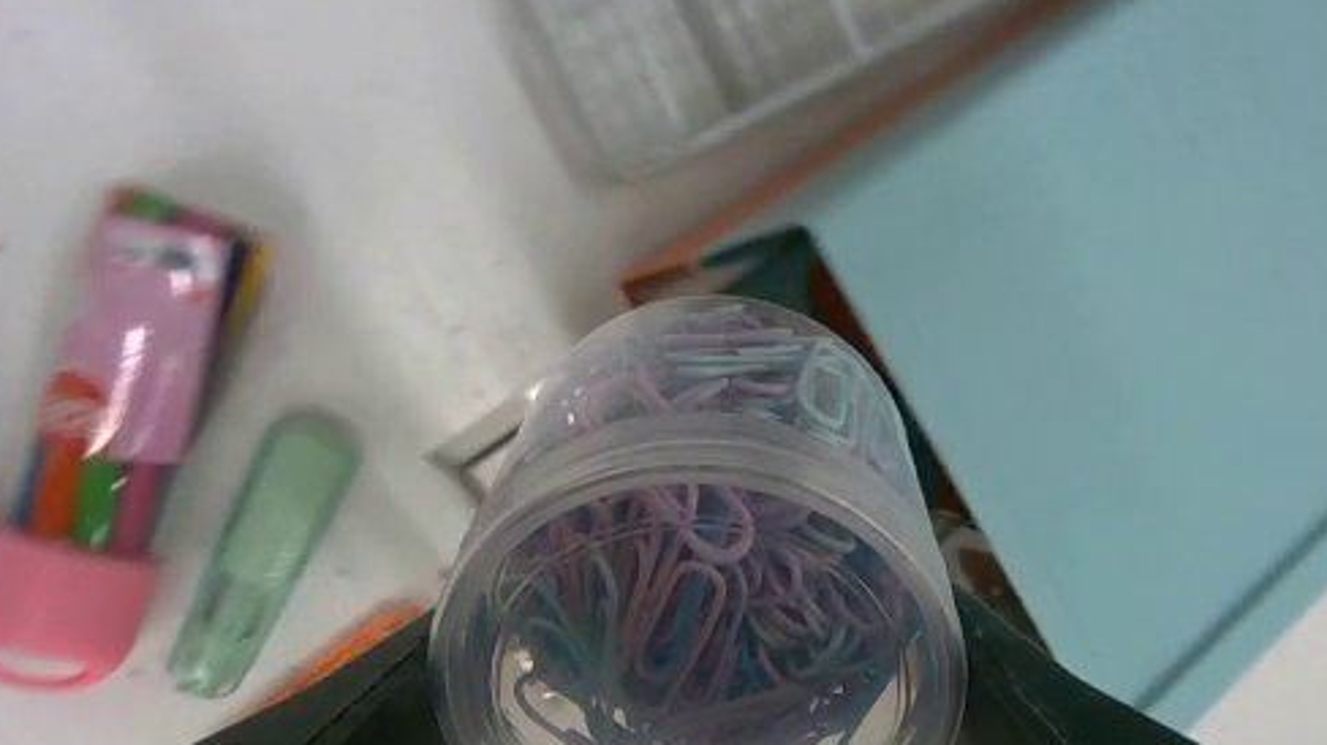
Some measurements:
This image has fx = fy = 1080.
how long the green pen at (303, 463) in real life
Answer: 8.8 cm.
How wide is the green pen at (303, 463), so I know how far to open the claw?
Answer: 2.4 cm.
